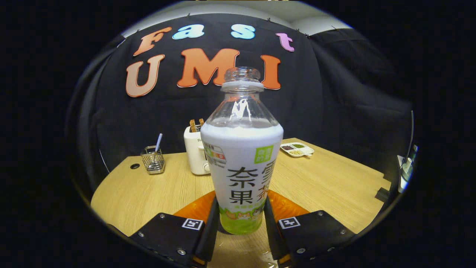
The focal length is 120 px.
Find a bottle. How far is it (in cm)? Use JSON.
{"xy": [241, 163], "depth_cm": 7.2}
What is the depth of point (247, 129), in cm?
6.8
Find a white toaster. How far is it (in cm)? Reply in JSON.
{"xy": [195, 154], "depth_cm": 34.6}
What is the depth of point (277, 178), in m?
0.36
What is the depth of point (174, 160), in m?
0.46
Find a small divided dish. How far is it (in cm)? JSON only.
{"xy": [297, 149], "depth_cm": 55.2}
